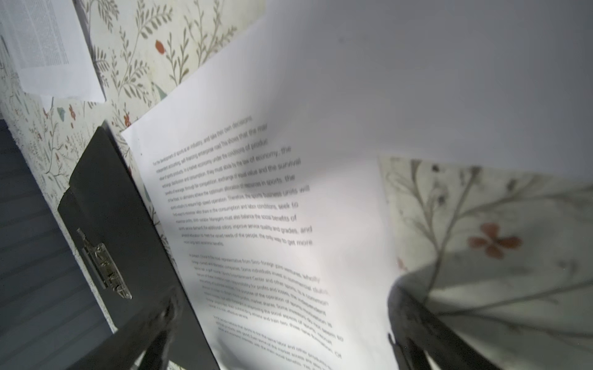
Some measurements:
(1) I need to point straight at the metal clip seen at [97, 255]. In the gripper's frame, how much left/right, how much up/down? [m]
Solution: left: 0.313 m, down: 0.174 m
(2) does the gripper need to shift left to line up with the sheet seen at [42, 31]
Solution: yes
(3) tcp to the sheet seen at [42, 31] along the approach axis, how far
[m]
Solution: 0.218 m
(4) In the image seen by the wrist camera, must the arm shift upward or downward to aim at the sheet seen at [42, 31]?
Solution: up
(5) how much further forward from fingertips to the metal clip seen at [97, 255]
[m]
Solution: 0.199 m
